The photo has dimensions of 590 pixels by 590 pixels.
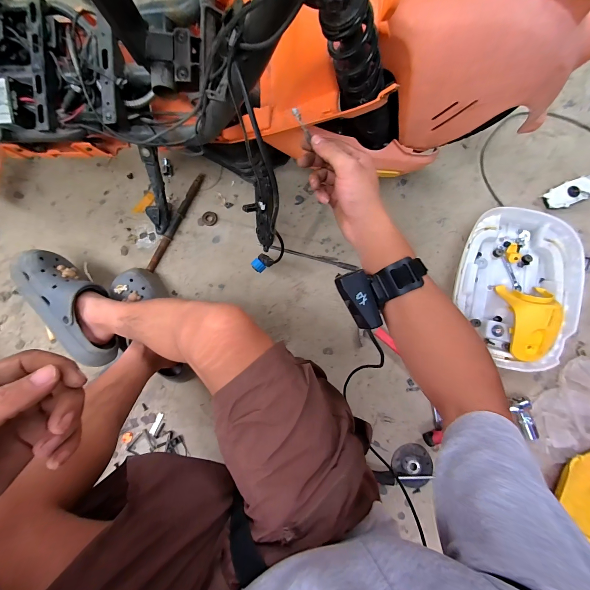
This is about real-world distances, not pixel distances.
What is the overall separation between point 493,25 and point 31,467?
0.680 m

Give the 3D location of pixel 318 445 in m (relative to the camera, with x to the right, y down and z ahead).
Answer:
(0.030, 0.188, 0.333)

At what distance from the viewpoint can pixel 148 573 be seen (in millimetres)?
289

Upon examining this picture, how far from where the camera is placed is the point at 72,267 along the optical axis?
0.572 meters

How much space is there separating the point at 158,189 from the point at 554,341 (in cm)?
93.4

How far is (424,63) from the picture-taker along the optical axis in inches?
11.87

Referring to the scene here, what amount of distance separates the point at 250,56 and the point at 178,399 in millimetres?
618

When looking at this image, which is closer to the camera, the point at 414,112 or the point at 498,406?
the point at 498,406

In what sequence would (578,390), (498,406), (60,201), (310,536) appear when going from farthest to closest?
(60,201), (578,390), (310,536), (498,406)

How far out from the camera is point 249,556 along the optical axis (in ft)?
1.020

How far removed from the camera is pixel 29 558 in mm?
246

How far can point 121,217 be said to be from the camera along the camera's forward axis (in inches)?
25.77

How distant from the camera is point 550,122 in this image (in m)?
0.681

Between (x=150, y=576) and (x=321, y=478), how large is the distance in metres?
0.209

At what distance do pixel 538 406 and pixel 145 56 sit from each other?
1.001m

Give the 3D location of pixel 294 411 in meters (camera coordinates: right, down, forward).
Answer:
(-0.001, 0.144, 0.327)

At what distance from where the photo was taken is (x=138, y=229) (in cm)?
64.8

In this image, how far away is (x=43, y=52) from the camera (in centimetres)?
43.1

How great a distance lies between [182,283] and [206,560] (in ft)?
1.623

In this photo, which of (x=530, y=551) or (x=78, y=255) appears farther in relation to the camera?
(x=78, y=255)

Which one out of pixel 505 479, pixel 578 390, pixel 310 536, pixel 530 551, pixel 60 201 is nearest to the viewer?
pixel 530 551

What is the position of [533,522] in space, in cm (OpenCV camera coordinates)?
(16.1, 15.3, 17.9)

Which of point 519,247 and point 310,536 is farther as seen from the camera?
point 519,247
